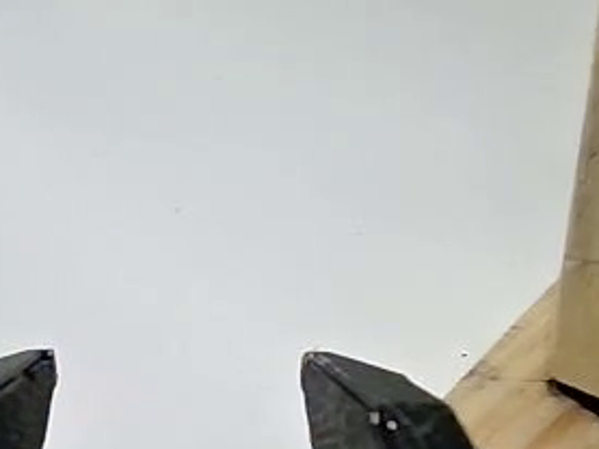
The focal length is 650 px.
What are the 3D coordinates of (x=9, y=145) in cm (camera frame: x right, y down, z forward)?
(-12.6, -3.5, 28.0)

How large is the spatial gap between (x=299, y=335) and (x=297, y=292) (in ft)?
0.063

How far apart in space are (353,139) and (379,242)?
0.062m

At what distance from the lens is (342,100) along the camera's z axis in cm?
32.0

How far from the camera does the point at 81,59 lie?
0.332 meters

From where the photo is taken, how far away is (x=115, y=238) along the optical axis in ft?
0.807

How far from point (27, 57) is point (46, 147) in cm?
7.5

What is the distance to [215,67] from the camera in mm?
334

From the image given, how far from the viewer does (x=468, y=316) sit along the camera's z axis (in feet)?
0.765

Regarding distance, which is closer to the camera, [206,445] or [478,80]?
[206,445]

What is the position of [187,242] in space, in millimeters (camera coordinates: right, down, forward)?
(-42, 7, 247)

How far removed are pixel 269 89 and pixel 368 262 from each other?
0.114 metres

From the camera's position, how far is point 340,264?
0.245 m

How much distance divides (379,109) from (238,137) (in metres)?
0.065

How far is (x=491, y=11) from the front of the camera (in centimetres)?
38.3

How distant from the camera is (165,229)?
0.251 metres

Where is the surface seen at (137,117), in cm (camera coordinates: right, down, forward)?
(-7.4, -4.8, 30.1)

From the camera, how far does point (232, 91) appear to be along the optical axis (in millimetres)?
319

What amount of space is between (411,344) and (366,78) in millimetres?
154
